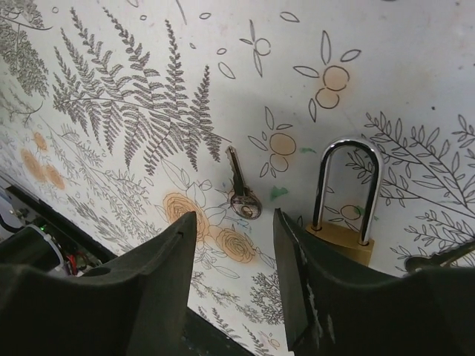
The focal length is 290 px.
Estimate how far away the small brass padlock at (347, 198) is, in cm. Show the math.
Physical span: about 2.4 cm
Edge pixels: (317, 192), (374, 204)
Span in the image = sqrt((374 - 317)^2 + (204 - 192)^2) = 58 px
Depth = focal length * physical span / span in the image = 290 * 2.4 / 58 = 12.0 cm
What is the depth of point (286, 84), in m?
0.117
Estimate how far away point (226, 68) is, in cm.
12.8
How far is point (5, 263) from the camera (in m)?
0.318
